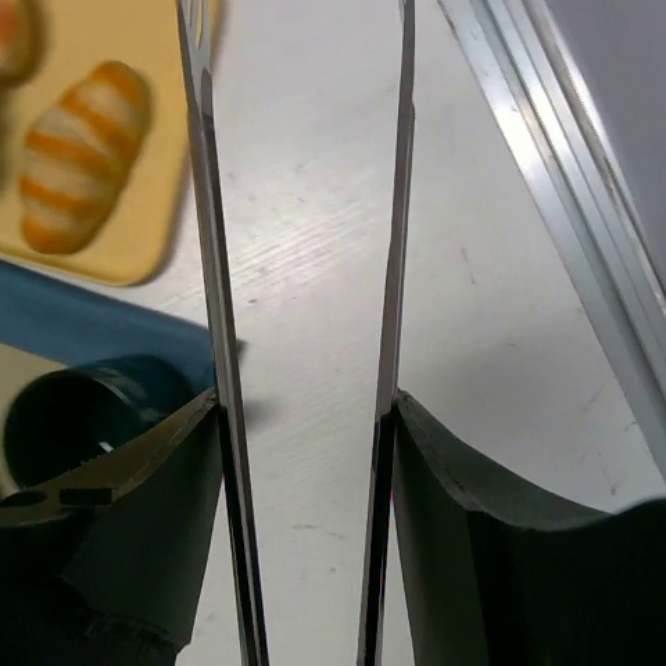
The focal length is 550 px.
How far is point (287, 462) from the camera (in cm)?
37.6
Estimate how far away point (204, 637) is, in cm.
39.9
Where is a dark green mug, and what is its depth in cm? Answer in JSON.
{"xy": [82, 412], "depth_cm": 36.5}
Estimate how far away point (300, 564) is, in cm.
38.4
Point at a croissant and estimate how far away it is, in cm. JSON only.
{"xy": [82, 146], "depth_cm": 33.3}
